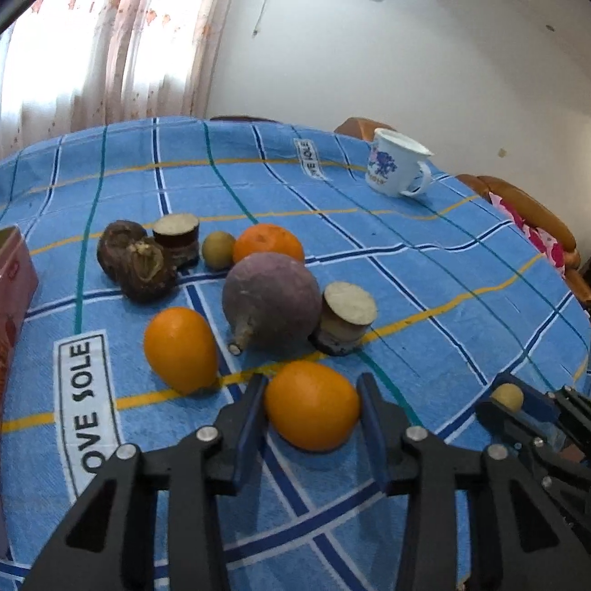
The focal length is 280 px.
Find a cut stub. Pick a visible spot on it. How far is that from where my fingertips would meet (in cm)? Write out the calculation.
Where the fingertips would meet: at (311, 383), depth: about 13.1 cm
Cut stub: at (348, 306), depth: about 14.8 cm
Ahead = object depth - fingertip depth = 14.8 - 13.1 = 1.7 cm
Right of the fingertips: about 2.0 cm
Down from the fingertips: about -3.7 cm
Straight-line distance = sqrt(ahead^2 + right^2 + down^2) = sqrt(1.7^2 + 2.0^2 + (-3.7)^2) = 4.5 cm
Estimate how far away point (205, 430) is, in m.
0.076
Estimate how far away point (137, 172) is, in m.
0.270
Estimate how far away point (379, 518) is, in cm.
9.4
